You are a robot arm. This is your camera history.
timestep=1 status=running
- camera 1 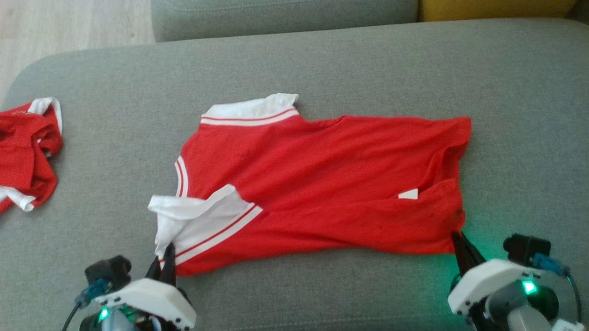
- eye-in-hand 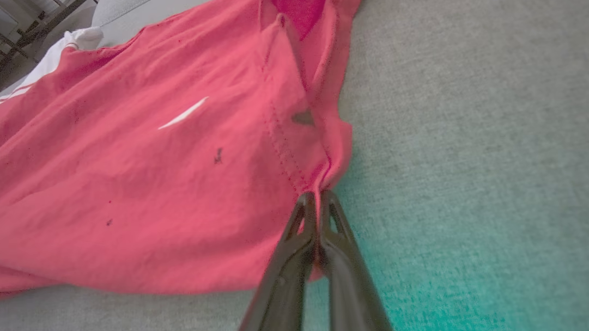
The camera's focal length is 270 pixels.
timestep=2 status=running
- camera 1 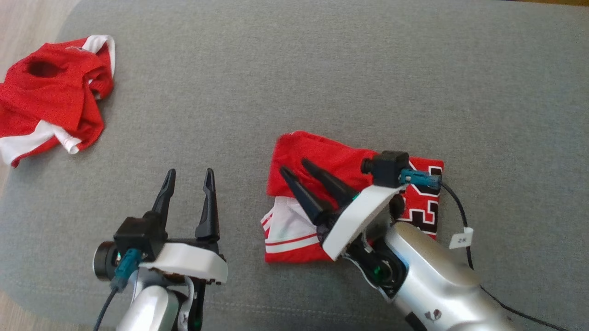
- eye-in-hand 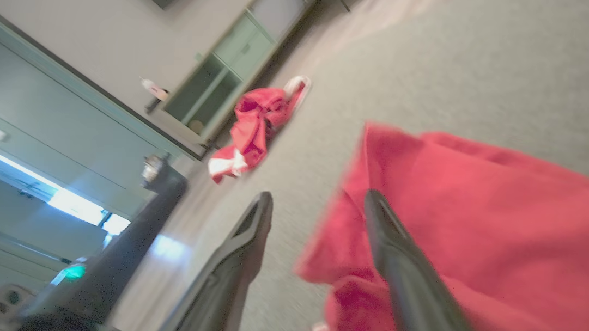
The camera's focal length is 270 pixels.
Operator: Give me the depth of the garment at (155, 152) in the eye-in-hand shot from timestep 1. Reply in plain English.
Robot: Estimated at 14.0cm.
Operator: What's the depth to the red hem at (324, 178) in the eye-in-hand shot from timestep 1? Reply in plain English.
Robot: 11.0cm, roughly.
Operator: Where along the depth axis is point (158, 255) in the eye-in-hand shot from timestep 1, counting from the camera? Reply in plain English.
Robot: Roughly 12.1cm.
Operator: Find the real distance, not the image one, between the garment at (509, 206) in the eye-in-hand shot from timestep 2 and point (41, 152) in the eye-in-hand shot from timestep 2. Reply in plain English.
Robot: The distance is about 325.8cm.
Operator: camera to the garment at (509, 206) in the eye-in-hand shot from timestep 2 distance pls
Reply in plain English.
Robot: The camera is 8.7cm from the garment at (509, 206) in the eye-in-hand shot from timestep 2.
